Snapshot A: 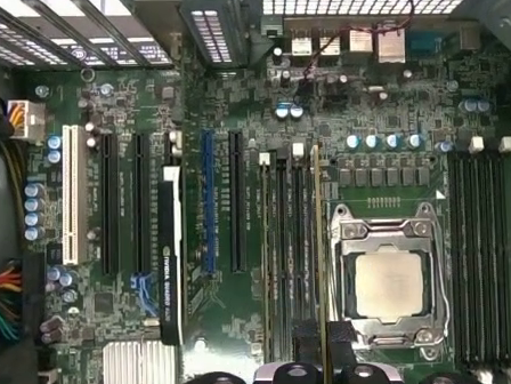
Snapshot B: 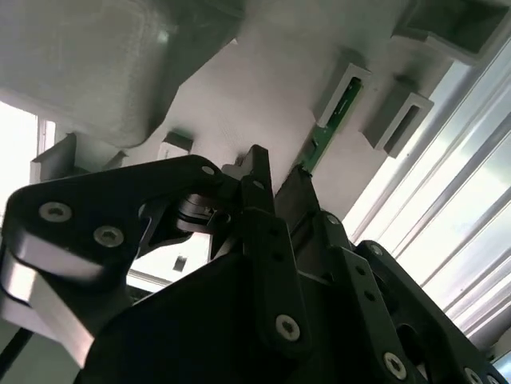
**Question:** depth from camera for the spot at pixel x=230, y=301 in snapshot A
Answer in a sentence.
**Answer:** The distance between the camera and the spot at pixel x=230, y=301 in snapshot A comes out to 298 millimetres.

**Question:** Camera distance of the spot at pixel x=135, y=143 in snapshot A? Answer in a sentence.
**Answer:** Seen from the camera, the spot at pixel x=135, y=143 in snapshot A lies at a depth of 292 millimetres.

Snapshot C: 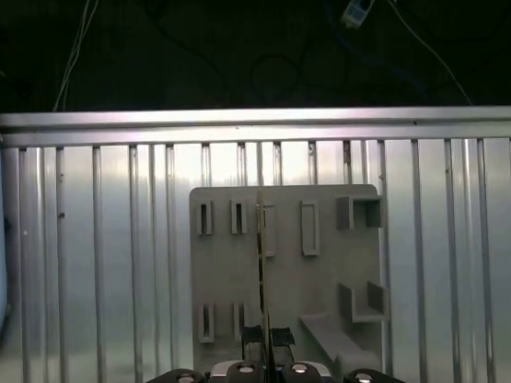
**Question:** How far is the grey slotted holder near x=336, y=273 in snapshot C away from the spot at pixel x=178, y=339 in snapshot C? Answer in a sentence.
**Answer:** The actual distance between the grey slotted holder near x=336, y=273 in snapshot C and the spot at pixel x=178, y=339 in snapshot C is close to 188 millimetres.

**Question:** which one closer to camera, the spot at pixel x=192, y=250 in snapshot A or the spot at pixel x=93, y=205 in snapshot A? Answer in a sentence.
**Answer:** The spot at pixel x=192, y=250 in snapshot A and the spot at pixel x=93, y=205 in snapshot A differ in depth, and the closer of them is the spot at pixel x=192, y=250 in snapshot A.

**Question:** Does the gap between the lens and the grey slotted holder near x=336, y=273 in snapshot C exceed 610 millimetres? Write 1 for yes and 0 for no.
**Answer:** 0

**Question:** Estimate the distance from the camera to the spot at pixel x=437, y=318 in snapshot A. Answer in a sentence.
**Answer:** The spot at pixel x=437, y=318 in snapshot A sits 289 millimetres from the camera.

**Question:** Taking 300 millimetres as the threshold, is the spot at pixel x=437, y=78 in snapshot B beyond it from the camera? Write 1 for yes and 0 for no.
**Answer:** 0

